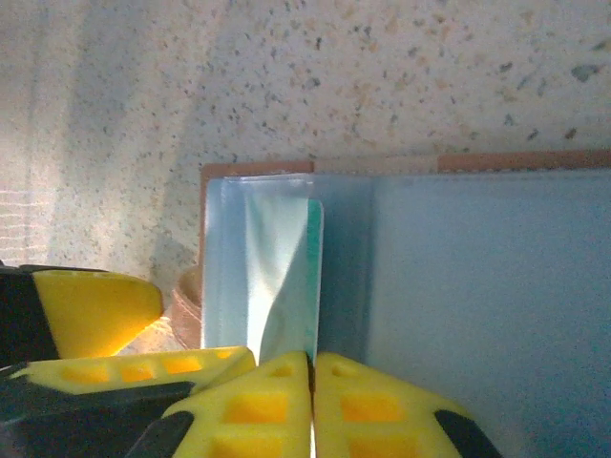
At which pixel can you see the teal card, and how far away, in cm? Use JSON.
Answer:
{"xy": [284, 277], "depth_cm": 11.8}

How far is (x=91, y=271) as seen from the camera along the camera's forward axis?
18.9cm

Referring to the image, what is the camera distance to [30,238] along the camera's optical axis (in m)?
0.365

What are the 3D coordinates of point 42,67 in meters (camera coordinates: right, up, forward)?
(-0.221, 0.138, 0.308)

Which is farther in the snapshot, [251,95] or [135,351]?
[135,351]

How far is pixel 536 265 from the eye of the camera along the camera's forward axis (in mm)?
73

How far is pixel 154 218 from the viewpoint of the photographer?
0.630 feet

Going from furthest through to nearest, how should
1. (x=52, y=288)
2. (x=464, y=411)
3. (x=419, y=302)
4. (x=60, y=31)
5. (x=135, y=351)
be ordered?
(x=60, y=31) > (x=135, y=351) > (x=52, y=288) > (x=419, y=302) > (x=464, y=411)

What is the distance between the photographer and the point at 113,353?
186 millimetres

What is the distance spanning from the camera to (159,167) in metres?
0.185

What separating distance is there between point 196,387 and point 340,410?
0.042 metres

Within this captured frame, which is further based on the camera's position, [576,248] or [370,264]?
[370,264]

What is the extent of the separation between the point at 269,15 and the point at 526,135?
9.5cm

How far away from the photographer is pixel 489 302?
79 millimetres

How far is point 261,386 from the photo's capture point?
0.072 metres

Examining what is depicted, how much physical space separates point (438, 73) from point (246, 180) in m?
0.072

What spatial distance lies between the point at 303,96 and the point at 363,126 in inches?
1.03

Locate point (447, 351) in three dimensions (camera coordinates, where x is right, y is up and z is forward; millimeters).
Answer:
(32, -27, 85)
